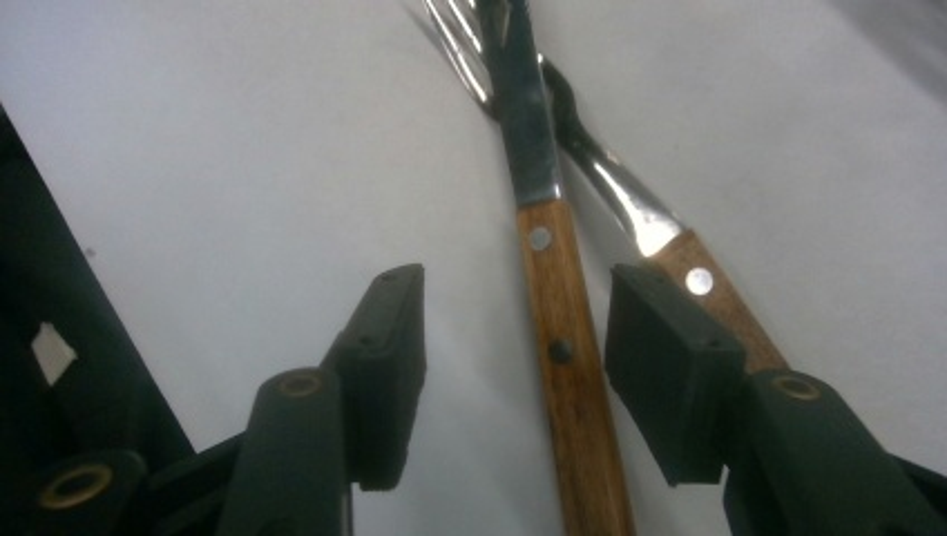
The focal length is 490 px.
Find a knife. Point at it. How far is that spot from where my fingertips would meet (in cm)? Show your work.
Where the fingertips would meet: pixel (511, 296), depth ≈ 11.2 cm
Knife: pixel (592, 494), depth ≈ 10.9 cm
Ahead = object depth − fingertip depth = 10.9 − 11.2 = -0.3 cm
Right of the fingertips ≈ 1.8 cm
Down from the fingertips ≈ 4.4 cm
Distance = √(ahead² + right² + down²) = √((-0.3)² + 1.8² + 4.4²) = 4.8 cm
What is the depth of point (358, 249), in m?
0.14
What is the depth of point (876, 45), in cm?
13.6
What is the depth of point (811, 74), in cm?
13.6
